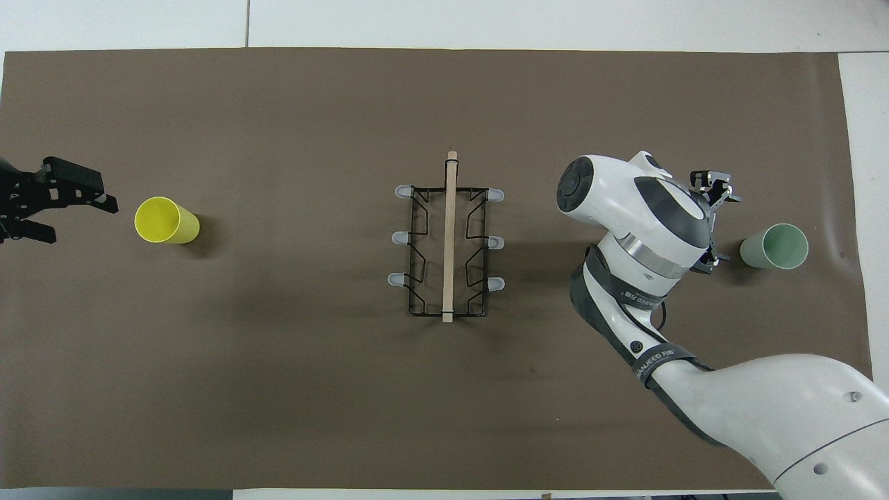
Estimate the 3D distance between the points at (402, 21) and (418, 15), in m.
0.033
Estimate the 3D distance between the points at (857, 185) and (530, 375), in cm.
69.7
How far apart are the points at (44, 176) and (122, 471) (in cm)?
57.0
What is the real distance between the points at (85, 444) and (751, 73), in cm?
136.5
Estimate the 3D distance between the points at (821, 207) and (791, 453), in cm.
70.5
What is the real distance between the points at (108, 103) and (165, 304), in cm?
39.7
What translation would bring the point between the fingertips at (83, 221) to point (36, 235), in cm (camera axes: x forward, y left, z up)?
-2.0, 4.1, -1.9
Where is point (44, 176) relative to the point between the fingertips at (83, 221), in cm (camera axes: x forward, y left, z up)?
-10.1, -3.6, 4.0
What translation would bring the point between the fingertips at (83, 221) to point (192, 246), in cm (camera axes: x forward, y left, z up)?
26.1, 0.4, -3.0
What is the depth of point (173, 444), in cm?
81.3
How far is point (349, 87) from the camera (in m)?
0.892
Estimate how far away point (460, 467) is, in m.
0.815
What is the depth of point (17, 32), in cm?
91.4
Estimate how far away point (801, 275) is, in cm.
84.9
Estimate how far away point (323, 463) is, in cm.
81.5
